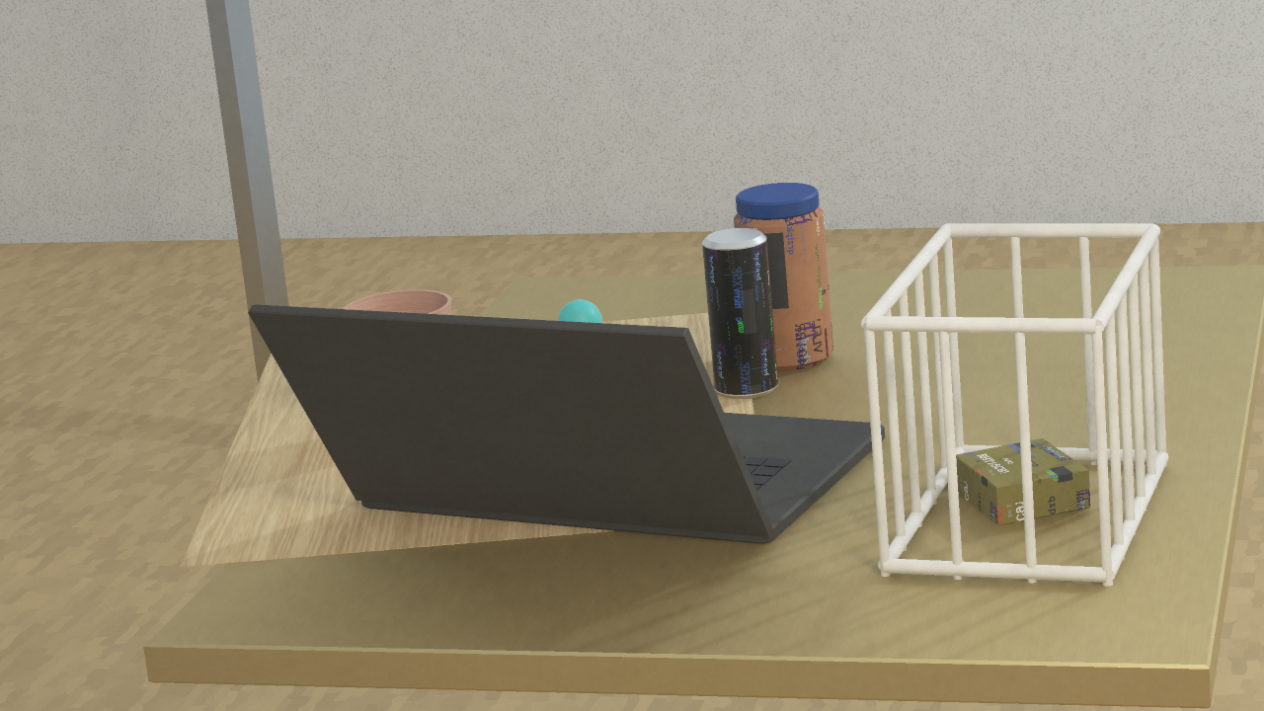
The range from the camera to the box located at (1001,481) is 6.6ft.
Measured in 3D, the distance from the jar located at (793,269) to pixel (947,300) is 0.9ft.
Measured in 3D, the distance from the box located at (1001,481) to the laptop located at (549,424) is 1.1ft.
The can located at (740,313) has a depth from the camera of 7.5ft.
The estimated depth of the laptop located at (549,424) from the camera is 6.5ft.
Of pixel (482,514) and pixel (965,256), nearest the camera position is pixel (482,514).
